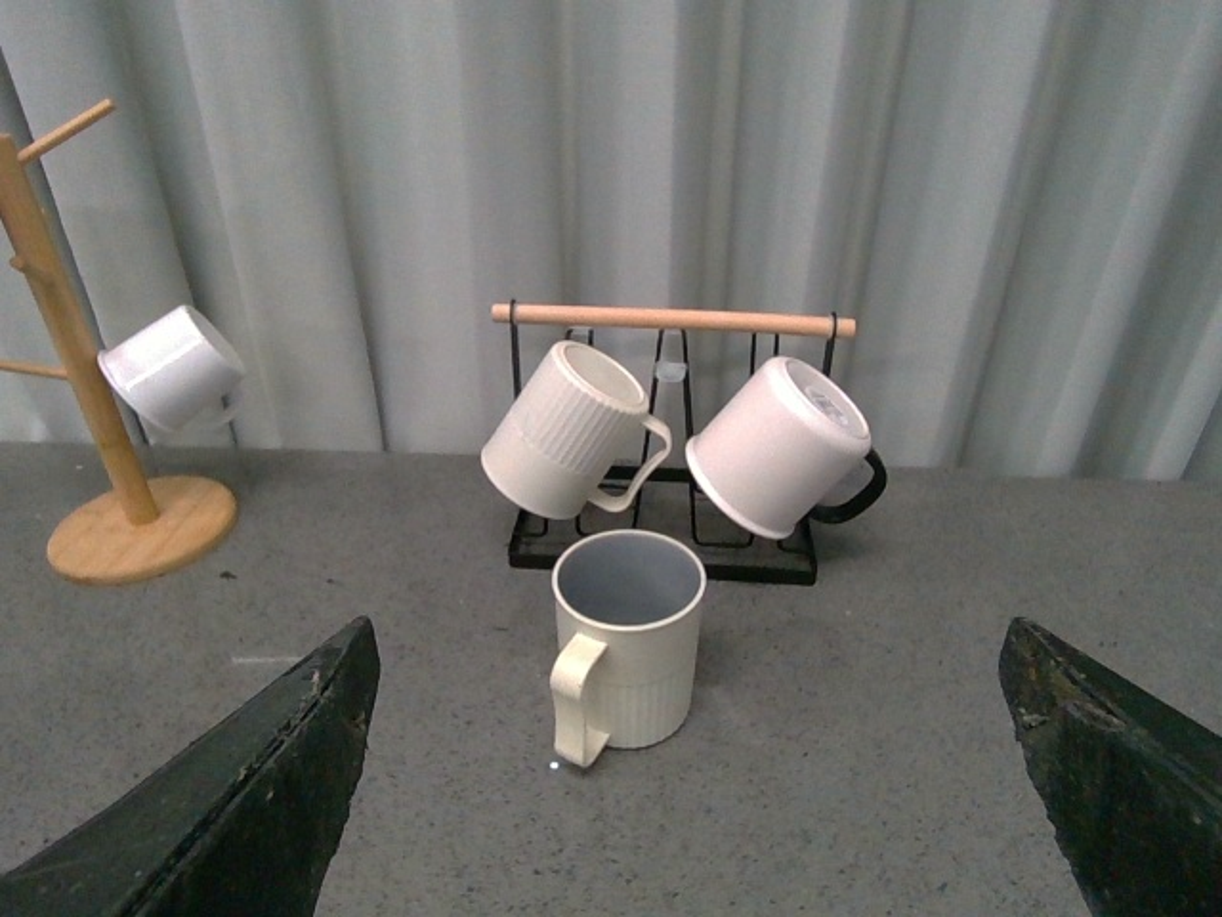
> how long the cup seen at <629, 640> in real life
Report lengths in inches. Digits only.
4.8
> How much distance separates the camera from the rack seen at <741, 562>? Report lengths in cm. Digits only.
56.7
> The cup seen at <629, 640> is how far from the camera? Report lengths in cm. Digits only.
37.8
